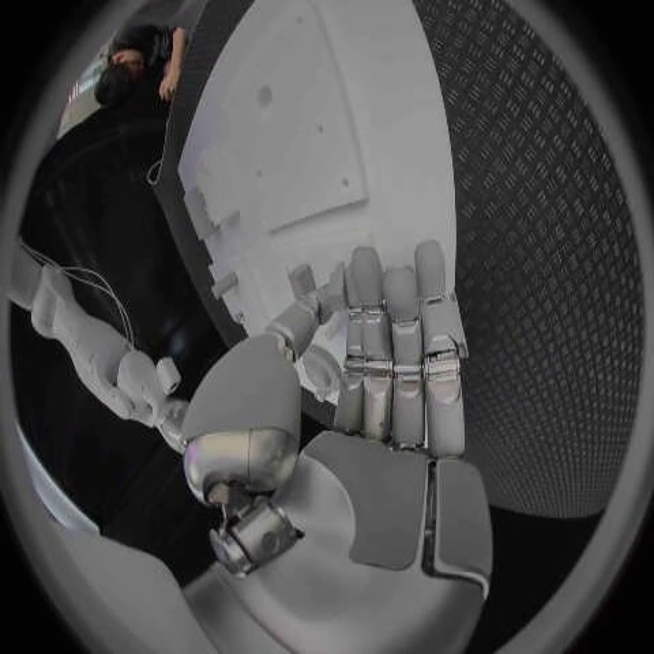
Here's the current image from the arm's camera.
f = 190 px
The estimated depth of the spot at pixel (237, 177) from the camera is fifteen centimetres.
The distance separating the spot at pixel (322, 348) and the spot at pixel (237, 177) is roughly eighteen centimetres.
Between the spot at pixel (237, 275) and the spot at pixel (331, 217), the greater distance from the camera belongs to the spot at pixel (237, 275).
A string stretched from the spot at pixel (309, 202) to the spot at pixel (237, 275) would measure sixteen centimetres.
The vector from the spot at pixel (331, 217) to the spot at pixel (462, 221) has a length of nine centimetres.
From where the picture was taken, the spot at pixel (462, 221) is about eight centimetres away.
